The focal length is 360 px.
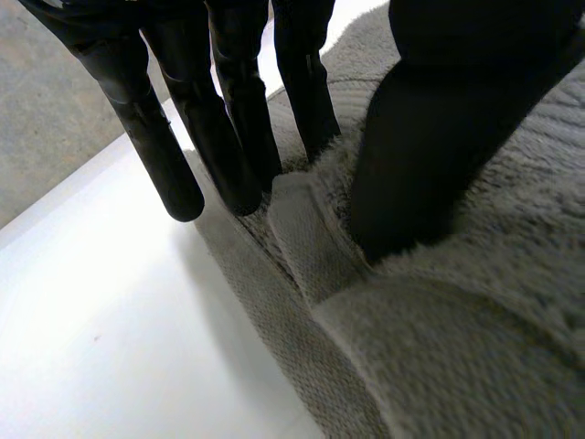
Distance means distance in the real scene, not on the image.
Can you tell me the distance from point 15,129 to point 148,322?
0.476 m

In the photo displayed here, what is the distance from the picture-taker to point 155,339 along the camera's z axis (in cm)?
13.4

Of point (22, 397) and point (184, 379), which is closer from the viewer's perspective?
point (184, 379)

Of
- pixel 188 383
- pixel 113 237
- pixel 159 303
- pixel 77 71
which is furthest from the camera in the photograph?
pixel 77 71

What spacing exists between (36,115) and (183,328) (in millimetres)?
492

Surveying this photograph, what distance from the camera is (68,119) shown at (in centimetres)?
49.2

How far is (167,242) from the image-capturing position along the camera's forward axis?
183 millimetres

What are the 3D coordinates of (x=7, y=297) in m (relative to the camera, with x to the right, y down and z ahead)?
(-0.203, 0.053, 0.252)

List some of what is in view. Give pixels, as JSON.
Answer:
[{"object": "towel", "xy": [475, 347]}]

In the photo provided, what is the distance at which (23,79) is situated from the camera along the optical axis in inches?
17.91

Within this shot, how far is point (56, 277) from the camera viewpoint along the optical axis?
0.230m

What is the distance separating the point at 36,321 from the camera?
0.200 m

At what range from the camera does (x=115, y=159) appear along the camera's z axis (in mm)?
421

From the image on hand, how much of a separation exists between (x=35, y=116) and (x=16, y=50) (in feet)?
0.258

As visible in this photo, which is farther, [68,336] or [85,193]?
[85,193]

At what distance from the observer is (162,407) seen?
110mm

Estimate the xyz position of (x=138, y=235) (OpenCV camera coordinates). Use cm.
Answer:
(-9.0, 0.8, 20.8)

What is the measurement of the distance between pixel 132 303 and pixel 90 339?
0.077 ft
